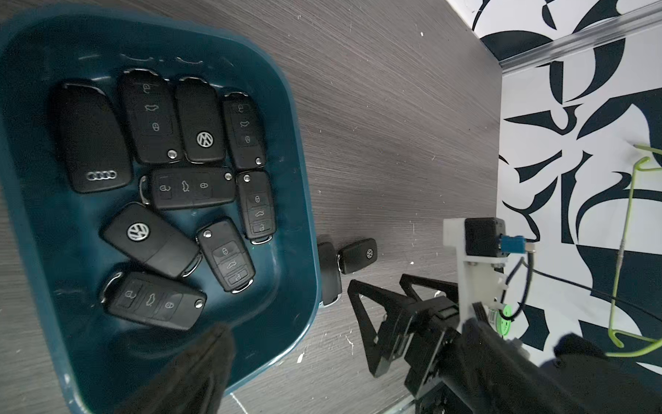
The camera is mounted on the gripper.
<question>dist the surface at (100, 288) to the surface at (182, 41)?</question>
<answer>0.176 metres.</answer>
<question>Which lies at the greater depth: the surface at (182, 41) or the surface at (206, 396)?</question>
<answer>The surface at (182, 41).</answer>
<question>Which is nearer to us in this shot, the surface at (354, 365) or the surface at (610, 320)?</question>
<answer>The surface at (354, 365).</answer>
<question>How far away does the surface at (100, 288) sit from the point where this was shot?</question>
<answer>0.188 metres.</answer>
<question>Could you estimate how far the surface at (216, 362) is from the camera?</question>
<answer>0.093 metres.</answer>
